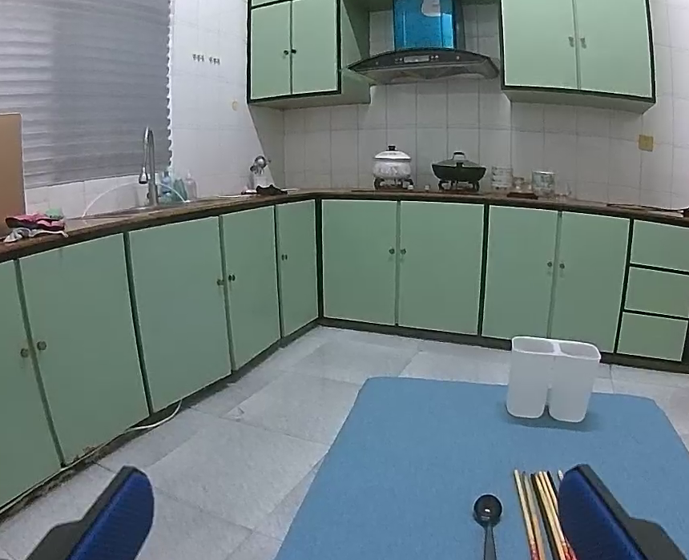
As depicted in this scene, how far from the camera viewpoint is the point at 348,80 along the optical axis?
9.056 feet

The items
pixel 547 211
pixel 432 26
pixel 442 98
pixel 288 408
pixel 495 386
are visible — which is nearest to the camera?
pixel 495 386

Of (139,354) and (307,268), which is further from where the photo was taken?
(307,268)

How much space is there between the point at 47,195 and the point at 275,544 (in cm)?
162.5

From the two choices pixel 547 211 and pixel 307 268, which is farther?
pixel 307 268

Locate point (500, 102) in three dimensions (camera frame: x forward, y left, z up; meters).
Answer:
(2.719, -0.917, 1.080)

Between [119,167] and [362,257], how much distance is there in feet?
4.497

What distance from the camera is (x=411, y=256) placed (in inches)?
102.39

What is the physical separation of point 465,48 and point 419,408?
2.567m

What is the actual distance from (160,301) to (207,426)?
0.499 meters

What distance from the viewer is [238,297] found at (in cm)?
214.4

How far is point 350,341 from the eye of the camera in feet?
8.633

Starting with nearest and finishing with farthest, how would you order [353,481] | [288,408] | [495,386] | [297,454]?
[353,481], [495,386], [297,454], [288,408]

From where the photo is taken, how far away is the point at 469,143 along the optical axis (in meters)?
2.849

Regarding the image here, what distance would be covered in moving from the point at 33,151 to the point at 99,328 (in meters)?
0.865

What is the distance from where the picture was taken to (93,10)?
71.03 inches

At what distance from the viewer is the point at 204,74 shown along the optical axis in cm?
257.2

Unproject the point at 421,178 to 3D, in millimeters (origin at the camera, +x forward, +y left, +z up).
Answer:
(3021, -479, 643)

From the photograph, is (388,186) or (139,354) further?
(388,186)

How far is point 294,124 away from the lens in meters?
3.317

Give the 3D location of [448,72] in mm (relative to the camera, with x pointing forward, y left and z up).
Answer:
(2600, -578, 1198)

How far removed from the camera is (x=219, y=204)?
2031mm

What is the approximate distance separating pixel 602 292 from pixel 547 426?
173.7 cm
